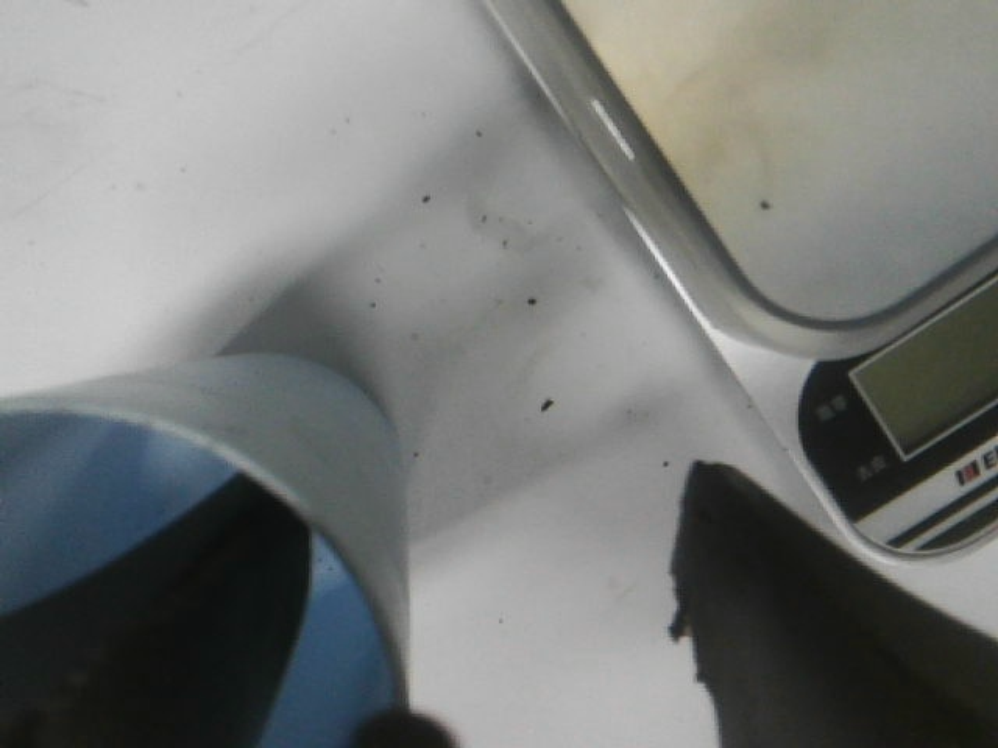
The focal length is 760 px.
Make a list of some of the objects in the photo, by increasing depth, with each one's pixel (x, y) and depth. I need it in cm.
digital kitchen scale: [817, 184]; 12.2 cm
light blue cup: [91, 471]; 14.1 cm

